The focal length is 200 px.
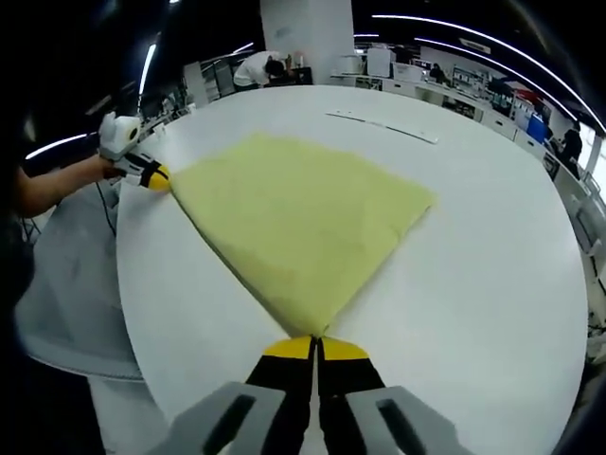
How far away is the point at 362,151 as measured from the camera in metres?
0.29

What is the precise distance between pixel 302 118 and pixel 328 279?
0.46m

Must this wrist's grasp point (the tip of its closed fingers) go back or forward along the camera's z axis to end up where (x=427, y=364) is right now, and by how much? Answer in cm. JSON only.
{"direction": "back", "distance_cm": 2.2}

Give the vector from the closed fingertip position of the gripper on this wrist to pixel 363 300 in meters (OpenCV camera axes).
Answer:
(0.027, -0.012, 0.017)

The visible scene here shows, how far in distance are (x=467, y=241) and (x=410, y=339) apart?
5.02 inches

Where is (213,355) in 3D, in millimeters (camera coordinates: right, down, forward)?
(-76, 87, 123)

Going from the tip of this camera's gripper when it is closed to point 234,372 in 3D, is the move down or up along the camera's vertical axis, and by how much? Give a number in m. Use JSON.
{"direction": "down", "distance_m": 0.038}

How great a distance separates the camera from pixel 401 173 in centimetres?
24.7

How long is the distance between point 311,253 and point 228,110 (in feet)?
3.03

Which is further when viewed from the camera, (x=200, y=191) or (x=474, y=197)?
(x=200, y=191)

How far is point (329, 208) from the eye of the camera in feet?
0.64

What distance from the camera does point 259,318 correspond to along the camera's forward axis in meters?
0.14

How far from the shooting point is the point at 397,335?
0.408 feet

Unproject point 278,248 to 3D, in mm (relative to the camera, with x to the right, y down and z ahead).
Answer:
(-30, 5, 177)

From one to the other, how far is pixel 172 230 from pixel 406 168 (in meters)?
0.34

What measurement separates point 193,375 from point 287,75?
116.66 inches

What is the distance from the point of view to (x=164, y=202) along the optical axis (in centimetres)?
26.9

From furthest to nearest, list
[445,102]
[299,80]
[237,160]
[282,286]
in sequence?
[445,102], [299,80], [237,160], [282,286]

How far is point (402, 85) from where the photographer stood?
4.816 feet

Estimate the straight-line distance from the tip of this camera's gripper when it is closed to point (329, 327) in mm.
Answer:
6

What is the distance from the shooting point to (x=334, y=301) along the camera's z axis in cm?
13.8

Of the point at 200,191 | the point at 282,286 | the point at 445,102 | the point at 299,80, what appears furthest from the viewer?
the point at 445,102

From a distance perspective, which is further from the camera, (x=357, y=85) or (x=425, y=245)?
(x=357, y=85)

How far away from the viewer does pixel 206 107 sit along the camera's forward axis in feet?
3.48

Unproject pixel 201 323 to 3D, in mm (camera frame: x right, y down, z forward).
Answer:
(-94, 68, 141)

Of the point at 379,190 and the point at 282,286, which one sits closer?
the point at 282,286

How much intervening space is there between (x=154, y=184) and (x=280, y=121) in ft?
1.11
